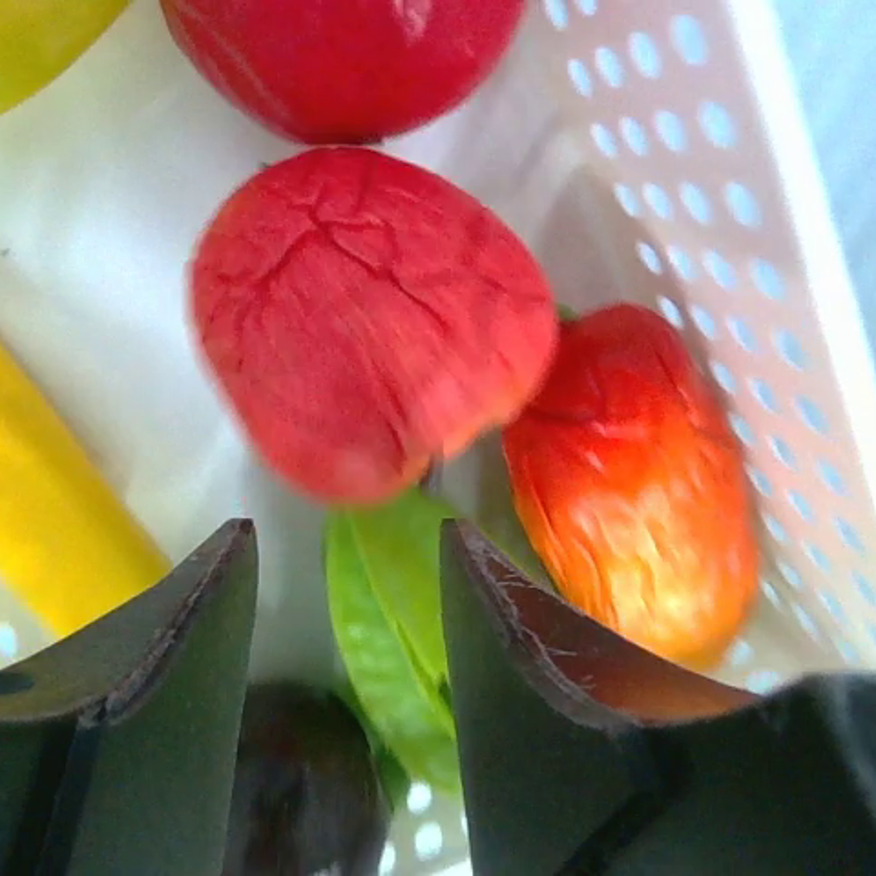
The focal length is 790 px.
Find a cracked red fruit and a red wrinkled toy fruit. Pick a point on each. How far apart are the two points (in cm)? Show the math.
Cracked red fruit: pixel (340, 68), depth ≈ 13.4 cm
Red wrinkled toy fruit: pixel (373, 300), depth ≈ 12.9 cm
Gap across the image ≈ 4.1 cm
Depth gap = 13.4 - 12.9 = 0.5 cm
Distance = √(gap across the image² + depth gap²) = √(4.1² + 0.5²) = 4.1 cm
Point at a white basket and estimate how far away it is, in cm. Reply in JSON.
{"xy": [630, 146], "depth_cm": 16.9}
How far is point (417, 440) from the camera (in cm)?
13.0
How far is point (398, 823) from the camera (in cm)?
22.8
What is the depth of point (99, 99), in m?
0.189
